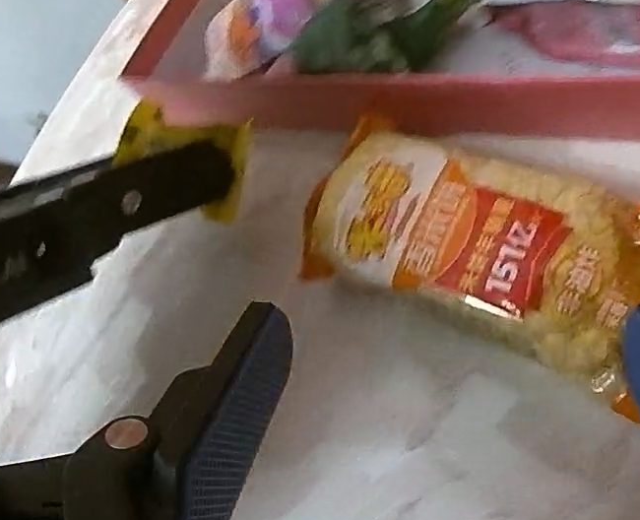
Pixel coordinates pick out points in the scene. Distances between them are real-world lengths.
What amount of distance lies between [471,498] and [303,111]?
0.421 feet

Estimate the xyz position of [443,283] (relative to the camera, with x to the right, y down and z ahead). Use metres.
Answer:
(0.028, 0.005, 0.136)

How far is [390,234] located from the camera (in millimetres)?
146

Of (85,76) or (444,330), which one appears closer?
(444,330)

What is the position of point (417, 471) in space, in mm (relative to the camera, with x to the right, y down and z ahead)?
(21, 51, 139)

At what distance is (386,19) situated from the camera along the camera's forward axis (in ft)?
0.570

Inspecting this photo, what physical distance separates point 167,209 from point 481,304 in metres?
0.089

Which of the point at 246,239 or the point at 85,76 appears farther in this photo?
the point at 85,76

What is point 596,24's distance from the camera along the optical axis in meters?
0.143

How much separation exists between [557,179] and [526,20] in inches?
2.47

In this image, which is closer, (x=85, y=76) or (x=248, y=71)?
(x=248, y=71)

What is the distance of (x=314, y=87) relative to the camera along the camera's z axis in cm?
17.3

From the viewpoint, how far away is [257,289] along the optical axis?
19.1cm

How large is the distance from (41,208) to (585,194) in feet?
0.378

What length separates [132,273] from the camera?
0.230 meters

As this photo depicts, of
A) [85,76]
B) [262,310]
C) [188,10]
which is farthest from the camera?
[85,76]

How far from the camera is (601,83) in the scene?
0.390 ft

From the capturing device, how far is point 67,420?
21.8 centimetres

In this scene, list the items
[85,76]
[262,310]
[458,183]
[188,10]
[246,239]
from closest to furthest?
[262,310] → [458,183] → [246,239] → [188,10] → [85,76]

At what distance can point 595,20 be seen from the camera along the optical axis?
0.142m

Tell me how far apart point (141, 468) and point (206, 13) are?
0.777ft

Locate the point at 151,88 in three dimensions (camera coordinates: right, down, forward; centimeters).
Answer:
(-7.0, -6.5, 22.9)

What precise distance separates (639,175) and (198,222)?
0.151 m
